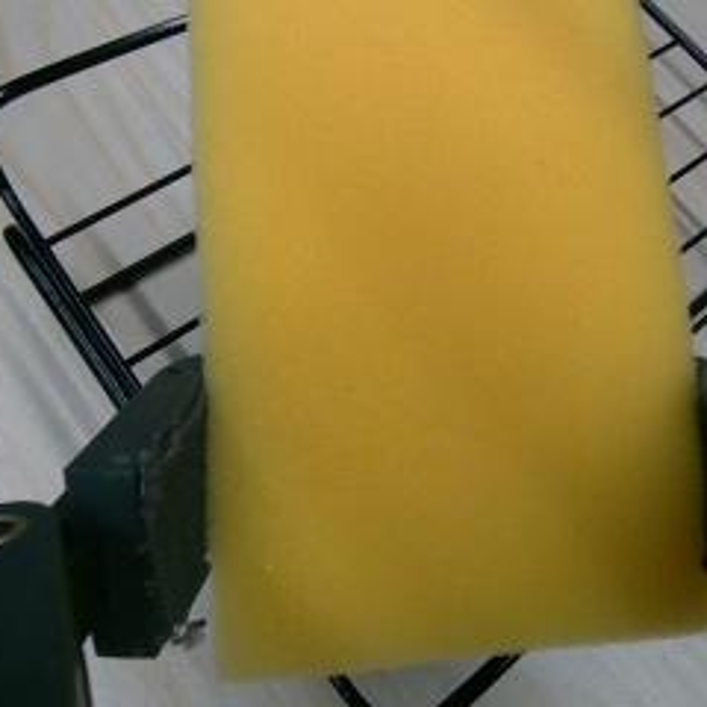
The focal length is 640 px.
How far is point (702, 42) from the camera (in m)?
0.26
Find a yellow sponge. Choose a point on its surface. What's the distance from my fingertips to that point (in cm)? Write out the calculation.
Where the fingertips would meet: pixel (441, 390), depth ≈ 11.2 cm
Yellow sponge: pixel (458, 493), depth ≈ 8.4 cm
Ahead = object depth − fingertip depth = 8.4 − 11.2 = -2.8 cm
Right of the fingertips ≈ 0.0 cm
Down from the fingertips ≈ 1.2 cm
Total distance = √(ahead² + right² + down²) = √((-2.8)² + 0.0² + 1.2²) = 3.0 cm
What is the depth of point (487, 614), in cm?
8.3
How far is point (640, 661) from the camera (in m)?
0.16
